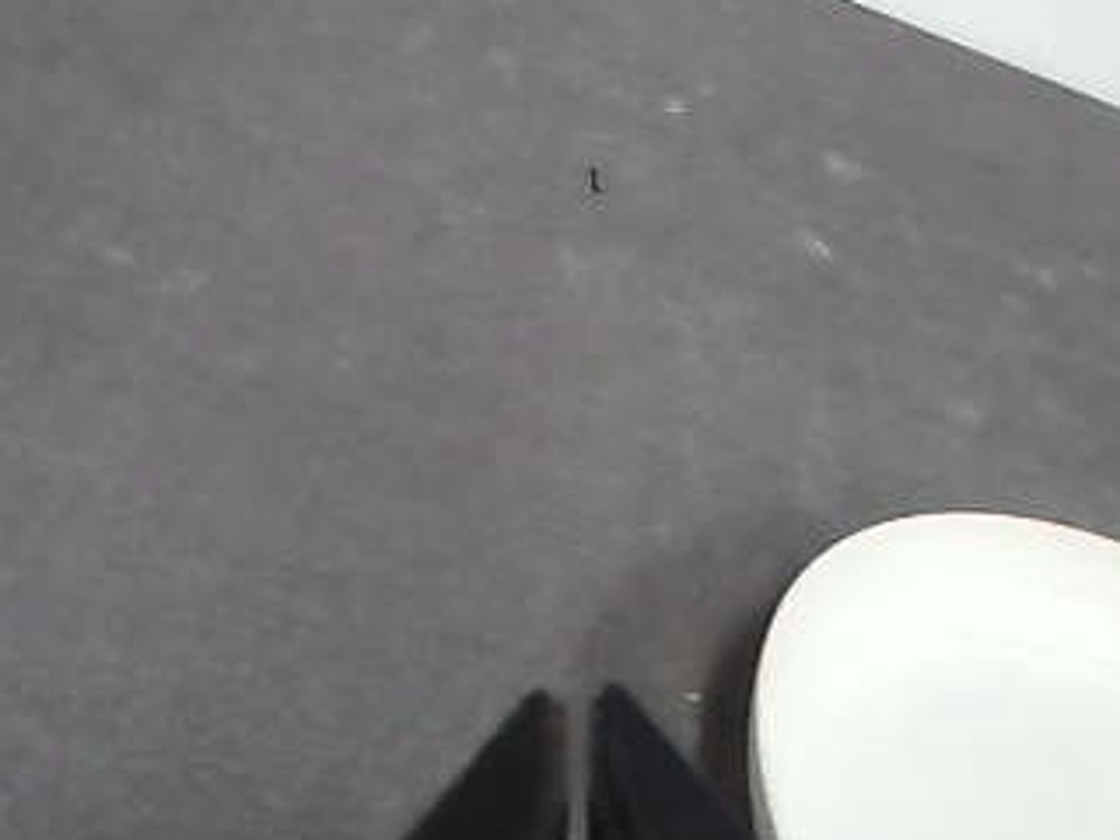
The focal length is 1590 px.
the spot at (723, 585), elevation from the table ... 0 mm
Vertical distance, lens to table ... 206 mm
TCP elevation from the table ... 120 mm
